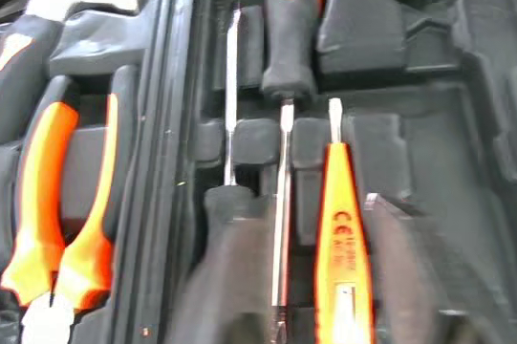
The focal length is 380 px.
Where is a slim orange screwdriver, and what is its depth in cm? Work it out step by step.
Position in the image: (343, 272)
Edges: (316, 252), (368, 251)
Size in the image = √((368 − 316)² + (252 − 251)²) = 52 px
Actual size ≈ 1.7 cm
Depth = focal length × actual size / size in the image = 380 × 1.7 / 52 = 12.4 cm
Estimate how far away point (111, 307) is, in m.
0.123
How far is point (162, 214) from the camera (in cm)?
13.2
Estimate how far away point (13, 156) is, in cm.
15.5
